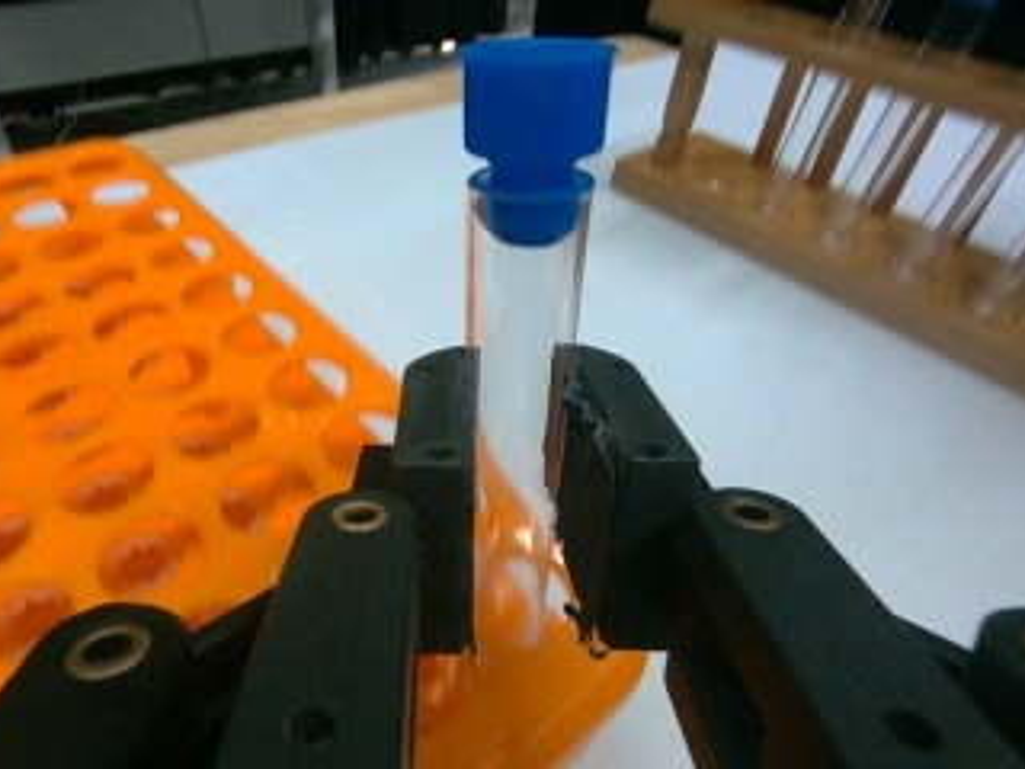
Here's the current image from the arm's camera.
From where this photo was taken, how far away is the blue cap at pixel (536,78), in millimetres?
Around 60 millimetres
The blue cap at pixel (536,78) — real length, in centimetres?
Around 1.8 centimetres
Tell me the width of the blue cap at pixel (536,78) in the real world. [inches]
Around 0.5 inches
